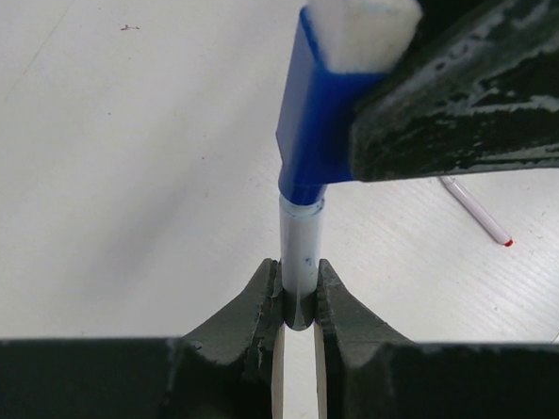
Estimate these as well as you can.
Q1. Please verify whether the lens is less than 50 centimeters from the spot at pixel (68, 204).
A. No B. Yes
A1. B. Yes

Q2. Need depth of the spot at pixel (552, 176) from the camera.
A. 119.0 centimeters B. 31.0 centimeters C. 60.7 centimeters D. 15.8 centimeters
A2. B. 31.0 centimeters

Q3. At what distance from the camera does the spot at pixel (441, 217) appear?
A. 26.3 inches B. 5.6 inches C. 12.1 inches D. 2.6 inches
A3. C. 12.1 inches

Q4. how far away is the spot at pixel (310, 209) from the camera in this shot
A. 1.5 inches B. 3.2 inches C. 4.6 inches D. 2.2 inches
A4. B. 3.2 inches

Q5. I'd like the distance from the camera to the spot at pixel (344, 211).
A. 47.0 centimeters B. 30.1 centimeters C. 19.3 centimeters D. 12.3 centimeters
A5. B. 30.1 centimeters

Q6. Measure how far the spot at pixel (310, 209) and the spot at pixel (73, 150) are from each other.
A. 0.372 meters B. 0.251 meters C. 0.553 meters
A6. B. 0.251 meters

